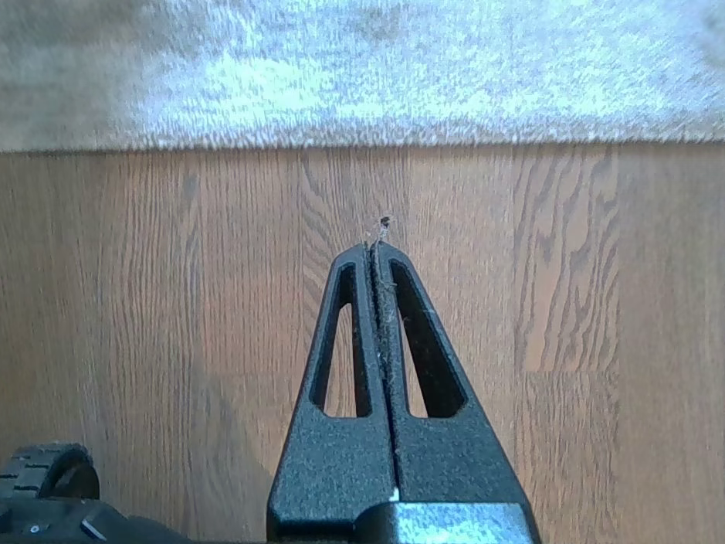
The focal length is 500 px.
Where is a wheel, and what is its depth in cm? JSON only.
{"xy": [48, 470], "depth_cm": 50.7}
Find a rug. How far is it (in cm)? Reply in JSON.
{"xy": [35, 74], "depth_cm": 59.2}
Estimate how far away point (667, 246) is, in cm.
58.5
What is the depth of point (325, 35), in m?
0.581
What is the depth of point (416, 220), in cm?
59.0
